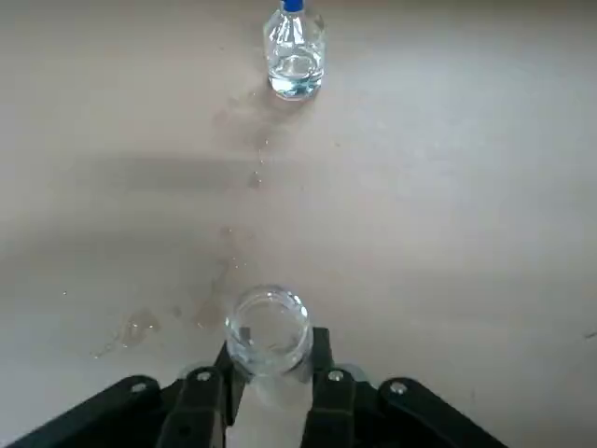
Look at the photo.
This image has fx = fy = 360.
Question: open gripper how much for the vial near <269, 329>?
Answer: 0.031 meters.

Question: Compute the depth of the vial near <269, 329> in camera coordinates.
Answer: 0.128 meters.

